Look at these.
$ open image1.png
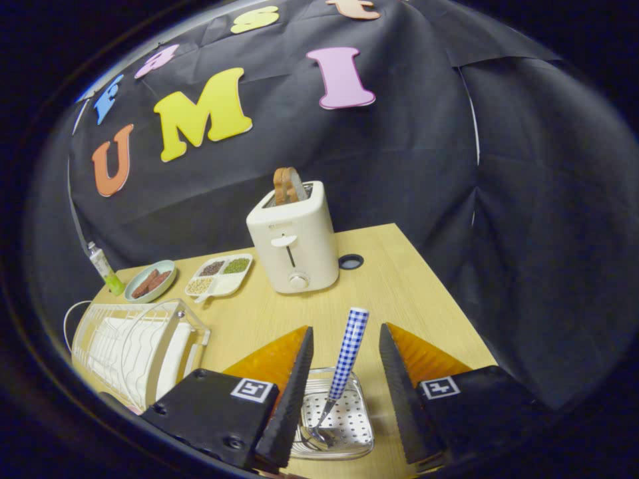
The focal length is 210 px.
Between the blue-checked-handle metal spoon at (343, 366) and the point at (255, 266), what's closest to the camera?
the blue-checked-handle metal spoon at (343, 366)
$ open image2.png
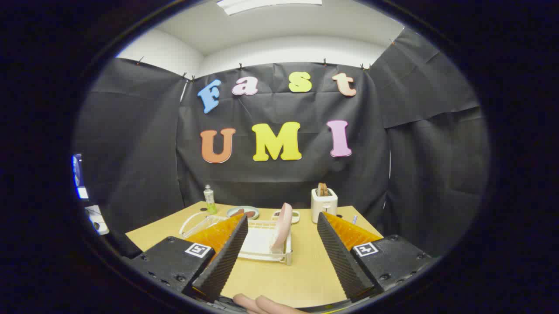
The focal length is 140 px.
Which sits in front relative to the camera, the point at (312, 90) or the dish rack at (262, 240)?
the dish rack at (262, 240)
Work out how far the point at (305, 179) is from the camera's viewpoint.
94.3 centimetres
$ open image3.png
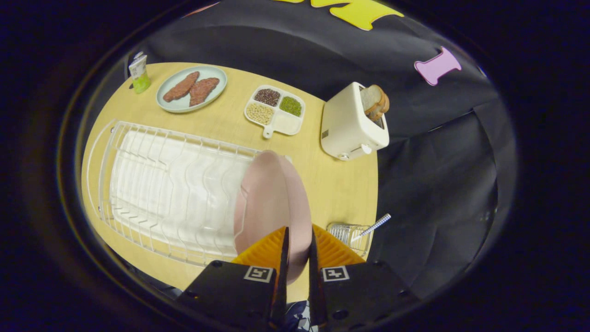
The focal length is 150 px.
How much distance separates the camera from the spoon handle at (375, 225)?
27.1 centimetres
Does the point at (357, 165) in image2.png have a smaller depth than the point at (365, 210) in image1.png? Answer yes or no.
no
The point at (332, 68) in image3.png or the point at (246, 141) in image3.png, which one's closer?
the point at (246, 141) in image3.png
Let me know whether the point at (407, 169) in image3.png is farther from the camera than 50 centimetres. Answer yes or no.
yes
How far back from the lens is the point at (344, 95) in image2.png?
90.9 centimetres
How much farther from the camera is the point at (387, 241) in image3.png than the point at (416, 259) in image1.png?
25.8 centimetres
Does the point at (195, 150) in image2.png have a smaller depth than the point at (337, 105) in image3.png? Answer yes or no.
no
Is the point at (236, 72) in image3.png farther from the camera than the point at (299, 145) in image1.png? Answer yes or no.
no
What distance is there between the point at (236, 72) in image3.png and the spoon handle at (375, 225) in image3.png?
66.0 centimetres
